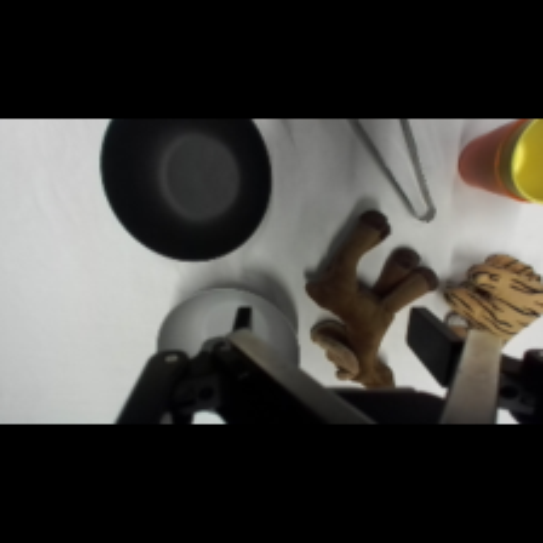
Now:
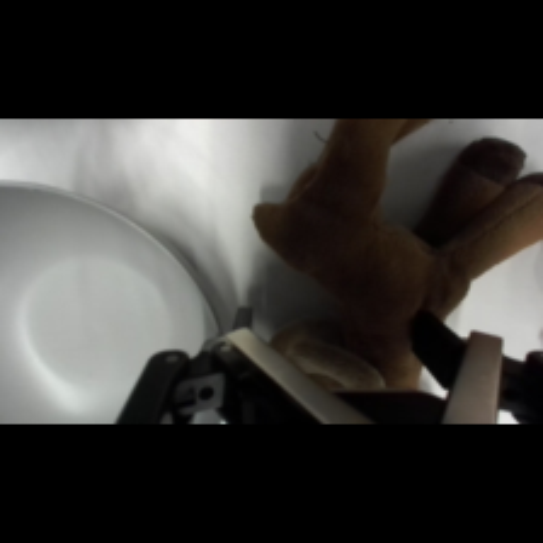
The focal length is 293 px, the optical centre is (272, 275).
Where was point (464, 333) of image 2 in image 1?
[396, 327]
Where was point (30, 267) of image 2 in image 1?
[204, 307]
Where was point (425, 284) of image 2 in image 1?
[371, 312]
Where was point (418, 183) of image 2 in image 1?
[372, 265]
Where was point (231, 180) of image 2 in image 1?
[291, 267]
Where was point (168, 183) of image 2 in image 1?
[264, 269]
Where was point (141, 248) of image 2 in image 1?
[254, 297]
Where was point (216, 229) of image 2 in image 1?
[285, 287]
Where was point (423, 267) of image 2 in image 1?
[370, 306]
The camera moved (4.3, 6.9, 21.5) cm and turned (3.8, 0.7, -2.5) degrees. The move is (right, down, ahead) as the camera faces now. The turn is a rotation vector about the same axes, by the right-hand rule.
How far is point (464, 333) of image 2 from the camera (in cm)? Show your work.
Match in image 1: (396, 327)
Lens distortion: small
Without the rotation = (396, 327) rotated by (-3.8, -0.7, 2.5) degrees = (391, 352)
Parallax in x = 391 - 464 = -73 px
Pixels from centre = 391 - 272 = 119 px
Depth = (focal length * move right - pixels from centre * move ahead) / parallax = (293 * 4.3 - 119 * 21.5) / (-73) = (1259.9 - 2558.5) / (-73) = -1298.6 / (-73) = 17.8 cm
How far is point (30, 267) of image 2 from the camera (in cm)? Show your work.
Match in image 1: (204, 307)
Lens distortion: small
Without the rotation = (204, 307) rotated by (-3.8, -0.7, 2.5) degrees = (198, 324)
Parallax in x = 198 - 30 = 168 px
Pixels from centre = 198 - 272 = -74 px
Depth = (focal length * move right - pixels from centre * move ahead) / parallax = (293 * 4.3 - (-74) * 21.5) / 168 = (1259.9 - (-1591)) / 168 = 2850.9 / 168 = 17.0 cm
